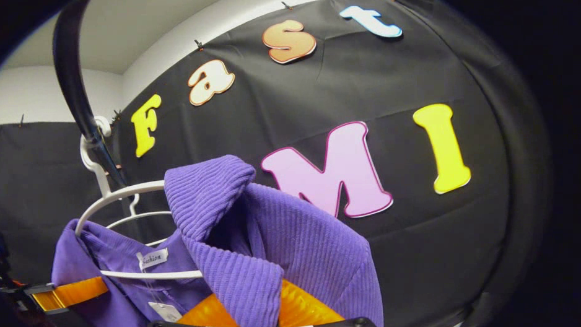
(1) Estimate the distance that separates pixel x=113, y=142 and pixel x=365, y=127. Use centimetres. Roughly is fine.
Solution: 126 centimetres
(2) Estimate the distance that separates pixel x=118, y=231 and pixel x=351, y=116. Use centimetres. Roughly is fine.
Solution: 119 centimetres
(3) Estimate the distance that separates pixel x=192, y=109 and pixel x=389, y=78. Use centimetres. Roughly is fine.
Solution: 75 centimetres
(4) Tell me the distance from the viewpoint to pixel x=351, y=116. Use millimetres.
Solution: 544 millimetres
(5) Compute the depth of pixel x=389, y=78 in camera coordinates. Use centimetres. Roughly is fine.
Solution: 53 centimetres
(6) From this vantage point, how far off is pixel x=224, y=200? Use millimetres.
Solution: 88 millimetres
